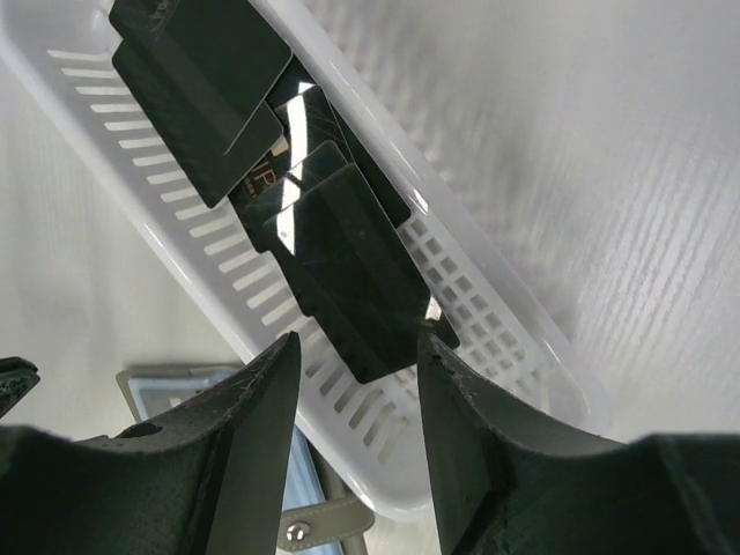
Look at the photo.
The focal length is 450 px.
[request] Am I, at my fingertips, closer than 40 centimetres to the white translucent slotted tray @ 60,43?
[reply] Yep
